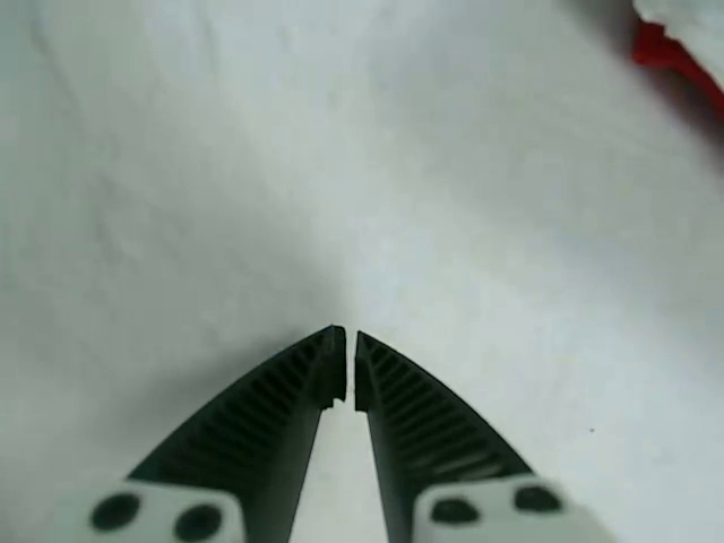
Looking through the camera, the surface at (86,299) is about 12.3 centimeters away.
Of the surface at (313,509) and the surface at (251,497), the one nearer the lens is the surface at (251,497).
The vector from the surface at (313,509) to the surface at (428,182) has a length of 9.1 centimeters.
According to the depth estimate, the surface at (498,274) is 14.1 centimeters from the camera.
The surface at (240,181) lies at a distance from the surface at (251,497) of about 7.7 centimeters.
